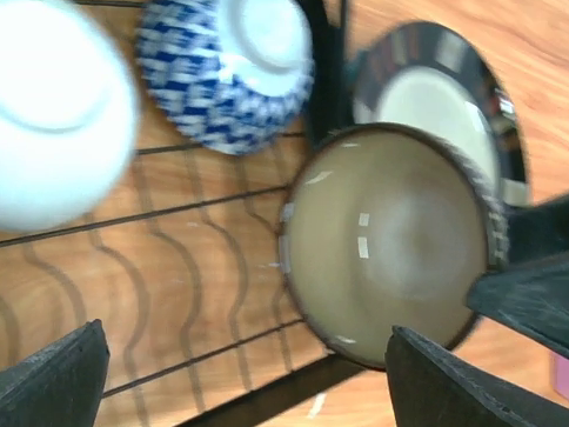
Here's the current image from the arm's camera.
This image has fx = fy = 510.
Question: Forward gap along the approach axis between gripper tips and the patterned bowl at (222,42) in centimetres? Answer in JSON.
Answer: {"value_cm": 19}

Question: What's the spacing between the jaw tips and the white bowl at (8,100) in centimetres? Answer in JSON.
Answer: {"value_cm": 14}

